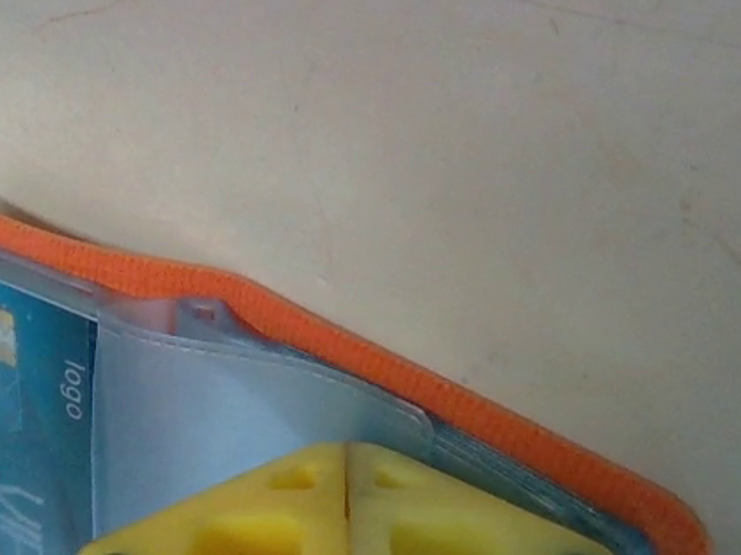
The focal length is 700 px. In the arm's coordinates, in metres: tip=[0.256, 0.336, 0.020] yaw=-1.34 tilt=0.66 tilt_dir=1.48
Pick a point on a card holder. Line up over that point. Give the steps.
Card holder: pixel (482, 417)
Going straight down, the gripper lands at: (375, 453)
Offset right in the image ~ 0.016 m
Offset up in the image ~ 0.013 m
Image right, in the arm's axes = (cos(yaw), sin(yaw)) = (cos(-1.34), sin(-1.34)) = (0.229, -0.973)
Image up, in the arm's axes = (-sin(yaw), cos(yaw)) = (0.973, 0.229)
Move = offset right * image right + offset up * image up = 0.016 * (0.229, -0.973) + 0.013 * (0.973, 0.229) = (0.016, -0.013) m
Goal = tip + move = (0.256, 0.336) + (0.016, -0.013) = (0.272, 0.323) m
Length of the move = sqrt(0.016**2 + (-0.013)**2) = 0.021 m
Lined up already (within 0.02 m)? 0.021 >= 0.02, so no
